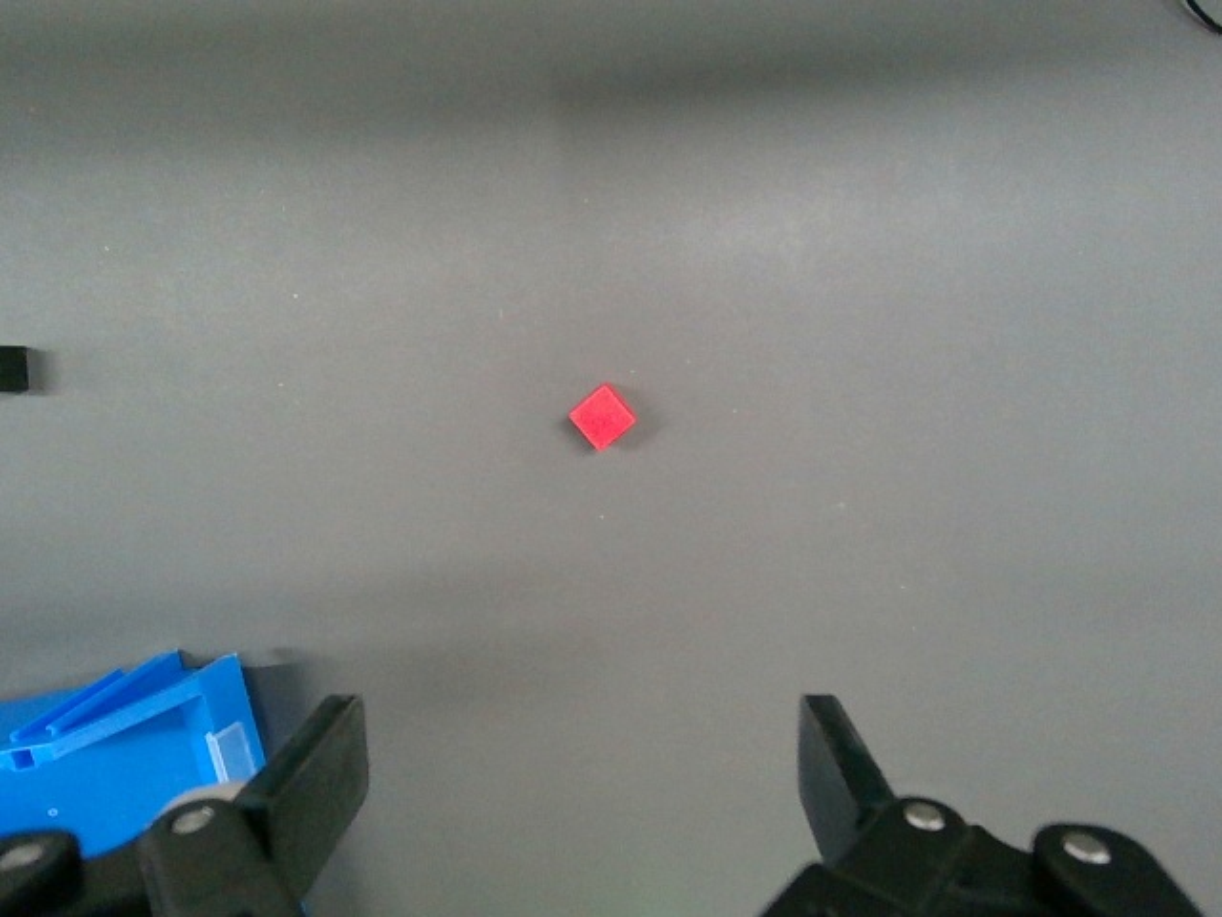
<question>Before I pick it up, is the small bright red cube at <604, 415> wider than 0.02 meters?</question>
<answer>Yes</answer>
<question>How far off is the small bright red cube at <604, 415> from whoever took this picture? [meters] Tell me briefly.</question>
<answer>From the lens, the small bright red cube at <604, 415> is about 0.569 meters away.</answer>
